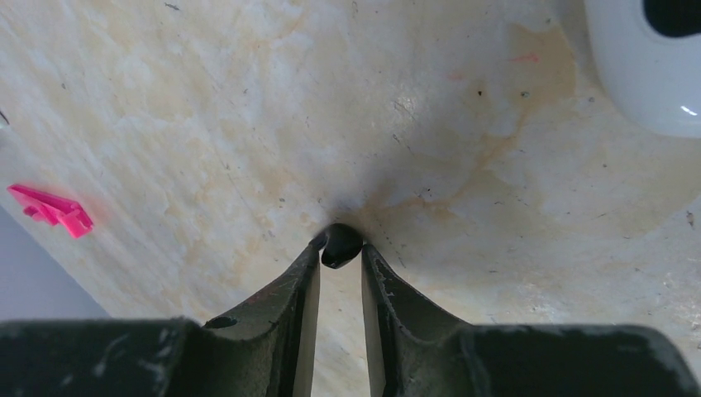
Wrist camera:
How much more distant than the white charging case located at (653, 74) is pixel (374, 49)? About 44 mm
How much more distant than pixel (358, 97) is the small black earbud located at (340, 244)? About 32 mm
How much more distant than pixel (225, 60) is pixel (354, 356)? About 80 mm
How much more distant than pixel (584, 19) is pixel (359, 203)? About 64 mm
